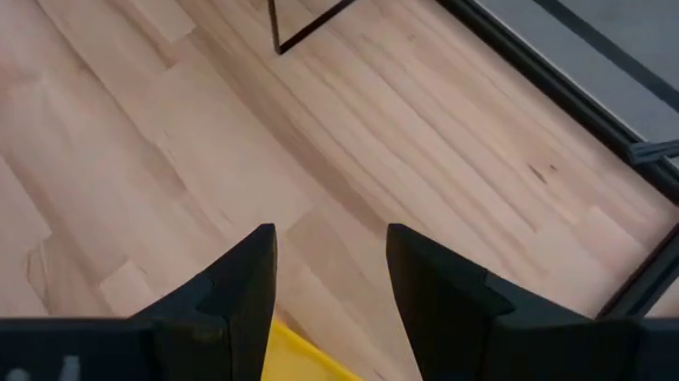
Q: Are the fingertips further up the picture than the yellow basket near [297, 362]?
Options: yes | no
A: yes
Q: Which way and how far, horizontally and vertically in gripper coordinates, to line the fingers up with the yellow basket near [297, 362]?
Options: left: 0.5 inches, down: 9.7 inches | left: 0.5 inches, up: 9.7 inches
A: left: 0.5 inches, down: 9.7 inches
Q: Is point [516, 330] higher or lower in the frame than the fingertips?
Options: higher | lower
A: lower
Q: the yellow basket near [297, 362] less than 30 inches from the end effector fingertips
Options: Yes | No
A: Yes
